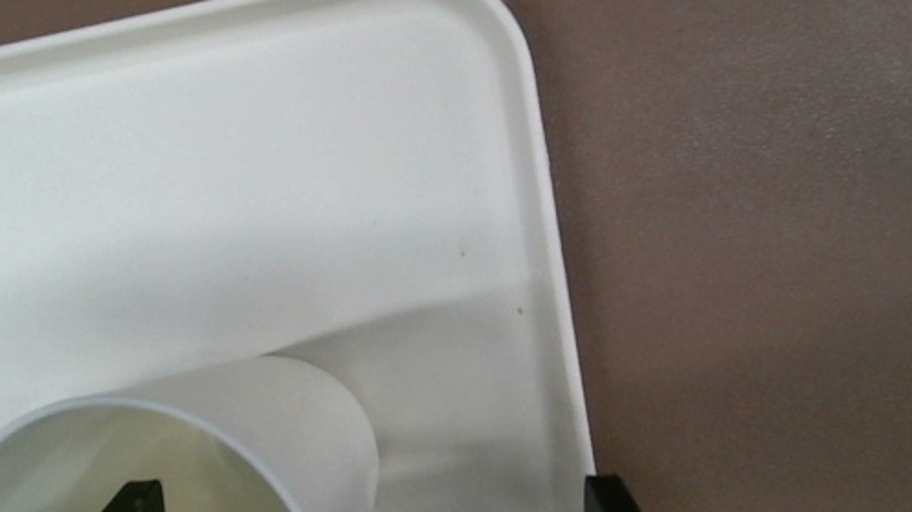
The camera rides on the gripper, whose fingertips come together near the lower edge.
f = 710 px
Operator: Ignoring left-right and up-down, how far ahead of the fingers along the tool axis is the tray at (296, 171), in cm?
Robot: 4.1
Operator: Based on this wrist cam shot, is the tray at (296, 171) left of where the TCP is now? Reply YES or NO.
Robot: YES
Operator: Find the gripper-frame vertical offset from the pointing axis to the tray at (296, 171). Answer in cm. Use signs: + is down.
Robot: -7.2
